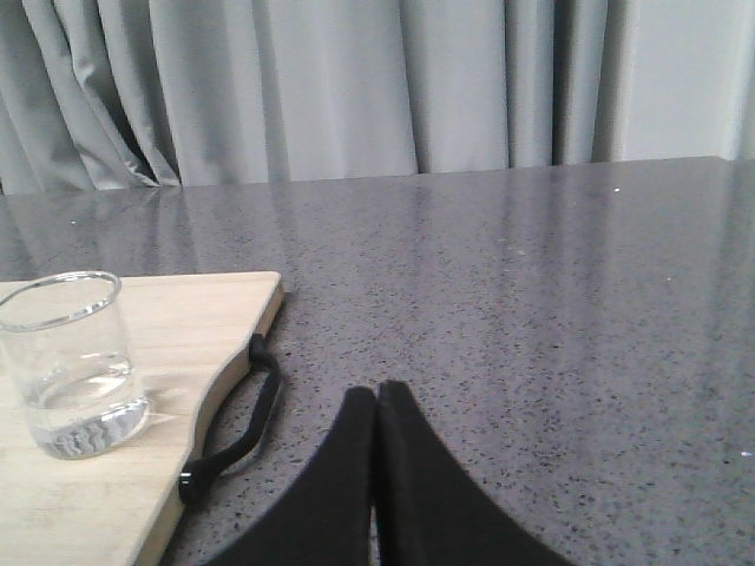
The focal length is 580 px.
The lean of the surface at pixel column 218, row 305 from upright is 89°.
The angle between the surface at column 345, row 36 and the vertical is 3°.
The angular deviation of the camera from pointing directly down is 66°.
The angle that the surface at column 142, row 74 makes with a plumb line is 2°.
